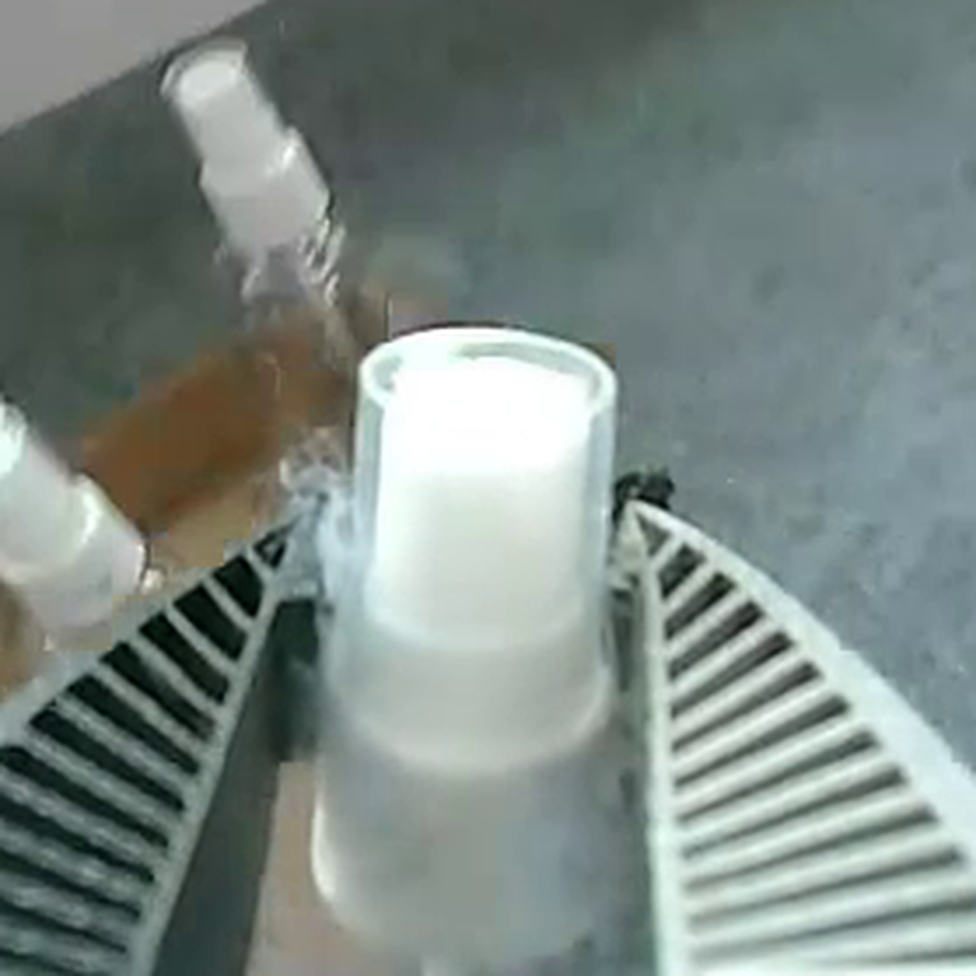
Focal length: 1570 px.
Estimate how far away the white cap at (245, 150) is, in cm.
32.6
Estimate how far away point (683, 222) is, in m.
0.467
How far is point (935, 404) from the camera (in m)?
0.417
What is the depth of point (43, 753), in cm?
10.2
